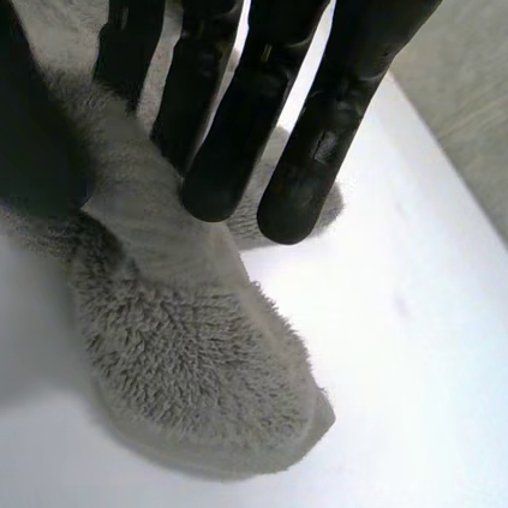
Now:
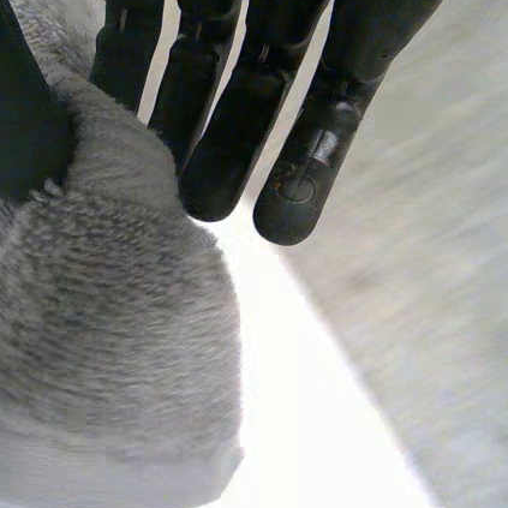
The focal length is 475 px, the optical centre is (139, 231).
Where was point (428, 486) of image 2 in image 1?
out of view
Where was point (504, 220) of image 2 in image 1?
out of view
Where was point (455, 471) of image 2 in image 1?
out of view
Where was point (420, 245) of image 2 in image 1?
out of view
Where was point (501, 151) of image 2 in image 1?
out of view
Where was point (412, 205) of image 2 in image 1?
out of view
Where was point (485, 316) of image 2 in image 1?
out of view
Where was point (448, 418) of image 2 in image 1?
out of view
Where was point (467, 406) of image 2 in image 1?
out of view
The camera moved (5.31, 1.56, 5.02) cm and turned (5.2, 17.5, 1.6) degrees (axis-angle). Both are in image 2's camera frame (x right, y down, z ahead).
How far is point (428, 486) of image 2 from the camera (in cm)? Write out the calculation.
In image 1: out of view, so can't triangulate
Estimated depth ≈ 50.4 cm
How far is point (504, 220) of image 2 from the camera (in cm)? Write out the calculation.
In image 1: out of view, so can't triangulate
Estimated depth ≈ 47.8 cm
